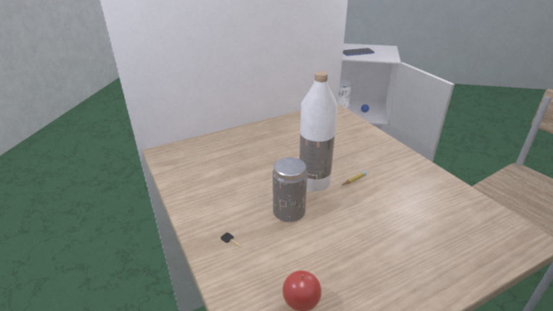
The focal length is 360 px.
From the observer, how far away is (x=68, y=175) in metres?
2.54

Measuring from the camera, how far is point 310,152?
2.988 feet

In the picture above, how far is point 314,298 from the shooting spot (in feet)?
2.12

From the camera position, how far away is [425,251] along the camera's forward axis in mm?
797

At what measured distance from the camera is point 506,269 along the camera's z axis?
757 mm

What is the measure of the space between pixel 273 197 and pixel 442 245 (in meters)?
0.39

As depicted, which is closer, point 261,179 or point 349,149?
point 261,179

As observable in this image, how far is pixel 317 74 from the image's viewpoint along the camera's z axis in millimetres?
833

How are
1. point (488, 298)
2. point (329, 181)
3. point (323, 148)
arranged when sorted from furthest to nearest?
point (329, 181)
point (323, 148)
point (488, 298)

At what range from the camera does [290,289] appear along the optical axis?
649mm

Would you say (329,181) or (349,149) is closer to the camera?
(329,181)

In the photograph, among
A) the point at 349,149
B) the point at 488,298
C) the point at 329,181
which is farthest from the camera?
the point at 349,149

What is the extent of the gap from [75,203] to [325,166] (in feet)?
6.41

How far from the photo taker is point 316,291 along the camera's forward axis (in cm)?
64.9

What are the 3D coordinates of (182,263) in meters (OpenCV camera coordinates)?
(-0.383, 0.441, 1.478)

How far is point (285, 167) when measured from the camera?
0.82 metres

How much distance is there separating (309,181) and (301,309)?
1.238 feet

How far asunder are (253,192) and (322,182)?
18.4 cm

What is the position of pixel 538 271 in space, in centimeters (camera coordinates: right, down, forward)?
(131.0, 57.9, 183.5)

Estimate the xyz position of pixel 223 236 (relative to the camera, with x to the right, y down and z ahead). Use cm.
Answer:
(-12.1, 18.6, 83.1)

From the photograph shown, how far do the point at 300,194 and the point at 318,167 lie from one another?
0.13 m

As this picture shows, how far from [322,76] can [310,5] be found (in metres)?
0.48

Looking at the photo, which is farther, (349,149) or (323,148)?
(349,149)
